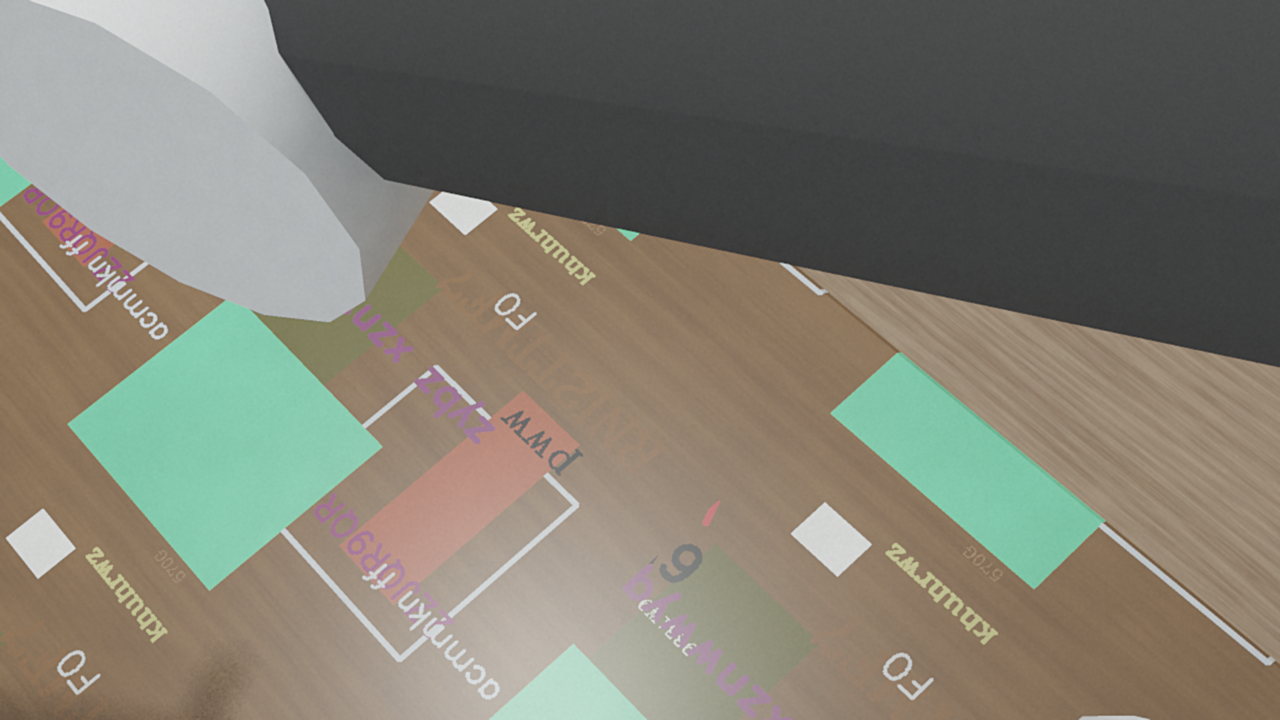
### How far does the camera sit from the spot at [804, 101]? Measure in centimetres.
Approximately 17.8 cm.

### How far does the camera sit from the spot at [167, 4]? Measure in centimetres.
Approximately 23.4 cm.

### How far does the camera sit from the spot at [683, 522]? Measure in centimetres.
Approximately 59.6 cm.

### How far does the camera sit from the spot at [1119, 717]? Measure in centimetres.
Approximately 40.7 cm.

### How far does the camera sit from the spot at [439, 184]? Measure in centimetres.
Approximately 24.3 cm.

